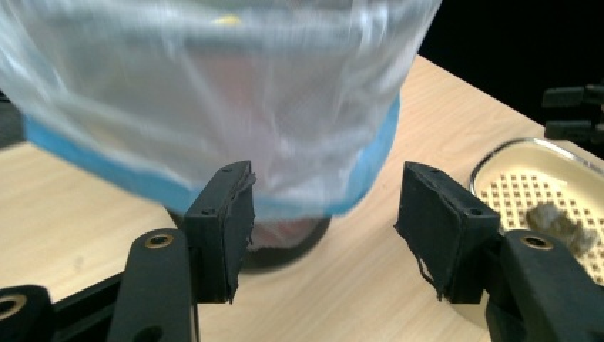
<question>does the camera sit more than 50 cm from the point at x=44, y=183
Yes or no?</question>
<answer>no</answer>
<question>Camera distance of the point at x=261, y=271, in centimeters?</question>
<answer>Estimated at 33 cm.</answer>
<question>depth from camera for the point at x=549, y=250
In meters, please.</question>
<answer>It's roughly 0.06 m from the lens.</answer>
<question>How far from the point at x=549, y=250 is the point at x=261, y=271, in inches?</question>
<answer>Close to 12 in.</answer>
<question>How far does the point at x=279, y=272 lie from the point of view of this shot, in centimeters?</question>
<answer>Estimated at 33 cm.</answer>
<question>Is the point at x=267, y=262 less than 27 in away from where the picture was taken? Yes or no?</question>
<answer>yes</answer>
